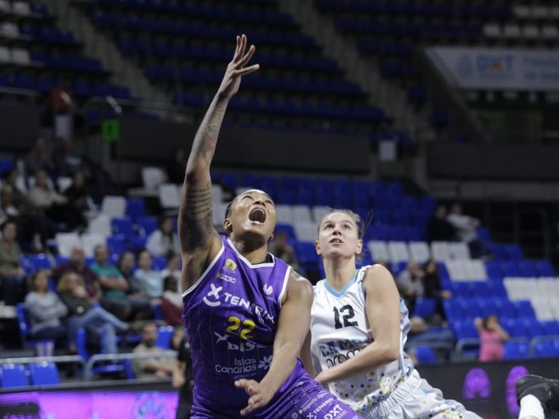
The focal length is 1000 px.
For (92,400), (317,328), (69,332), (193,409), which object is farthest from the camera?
(69,332)

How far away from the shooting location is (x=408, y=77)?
80.0 feet

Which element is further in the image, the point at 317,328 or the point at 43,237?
the point at 43,237

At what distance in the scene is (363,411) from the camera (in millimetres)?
4935

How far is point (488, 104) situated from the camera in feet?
82.4

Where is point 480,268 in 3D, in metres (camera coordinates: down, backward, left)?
(1.03, -17.51, -3.51)

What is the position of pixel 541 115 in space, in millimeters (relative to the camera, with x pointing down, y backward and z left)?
(-2573, -27547, -7201)

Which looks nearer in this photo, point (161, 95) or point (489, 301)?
point (489, 301)

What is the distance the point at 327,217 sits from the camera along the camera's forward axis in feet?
16.7

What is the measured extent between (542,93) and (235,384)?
22.7m

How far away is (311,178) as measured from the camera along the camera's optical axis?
1984 cm

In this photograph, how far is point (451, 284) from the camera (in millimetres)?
16295

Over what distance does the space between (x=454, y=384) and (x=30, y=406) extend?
4164 millimetres

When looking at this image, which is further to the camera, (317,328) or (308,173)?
(308,173)

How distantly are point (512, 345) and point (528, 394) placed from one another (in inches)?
309

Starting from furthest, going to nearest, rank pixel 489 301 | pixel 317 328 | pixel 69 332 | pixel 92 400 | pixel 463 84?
pixel 463 84 > pixel 489 301 > pixel 69 332 > pixel 92 400 > pixel 317 328

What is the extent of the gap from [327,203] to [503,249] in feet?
12.4

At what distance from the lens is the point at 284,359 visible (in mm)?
4078

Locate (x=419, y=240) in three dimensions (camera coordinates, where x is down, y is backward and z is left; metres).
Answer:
(0.57, -18.28, -2.54)

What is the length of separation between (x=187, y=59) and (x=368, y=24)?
5700mm

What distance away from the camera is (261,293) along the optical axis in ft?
13.7

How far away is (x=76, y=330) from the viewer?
10710mm

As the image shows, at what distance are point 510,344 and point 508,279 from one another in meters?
4.35
